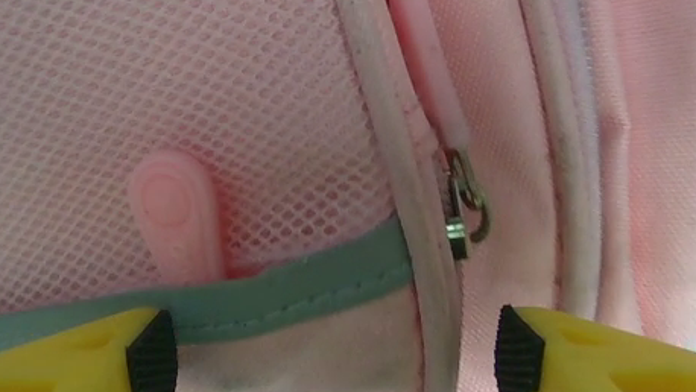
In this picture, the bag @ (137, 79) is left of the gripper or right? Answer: Left, judging by the image.
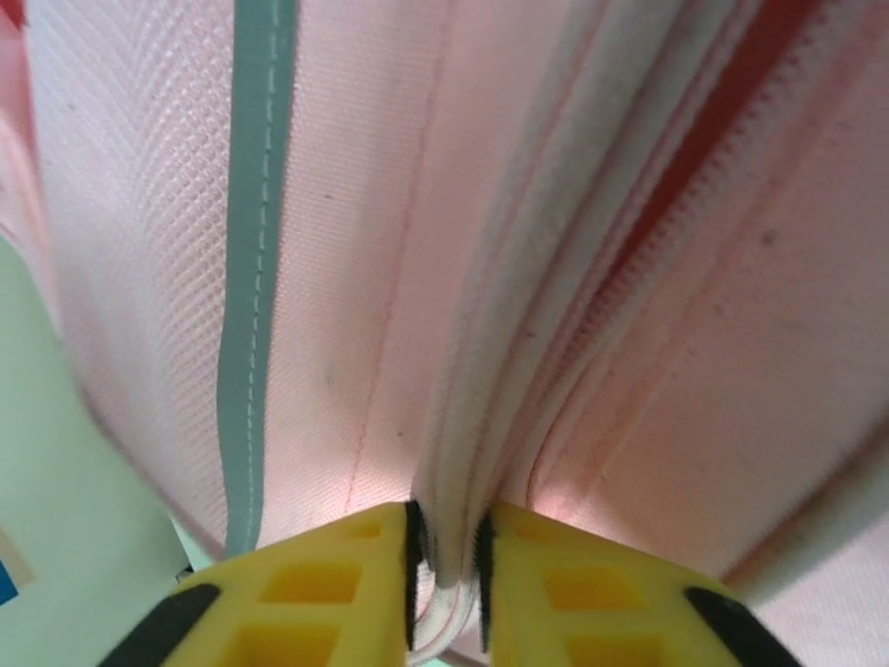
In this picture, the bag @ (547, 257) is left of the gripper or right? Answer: Right, judging by the image.
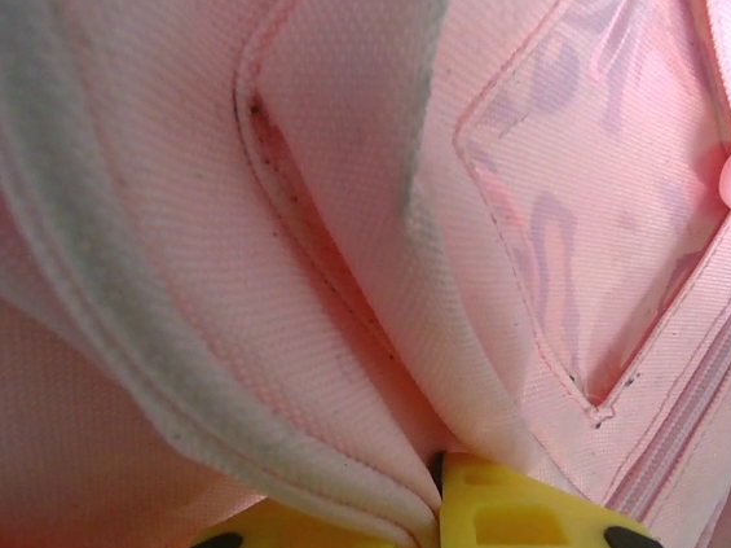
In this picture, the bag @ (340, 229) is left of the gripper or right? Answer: Left, judging by the image.
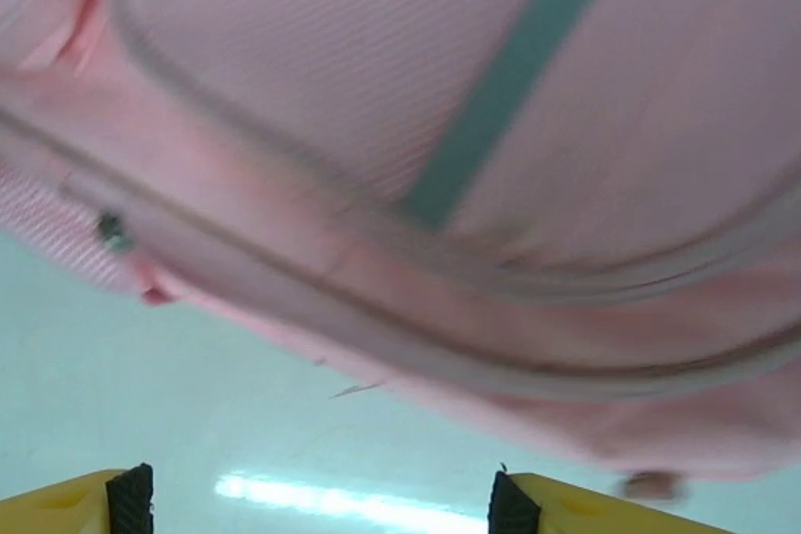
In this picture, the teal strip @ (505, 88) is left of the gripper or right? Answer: Right, judging by the image.
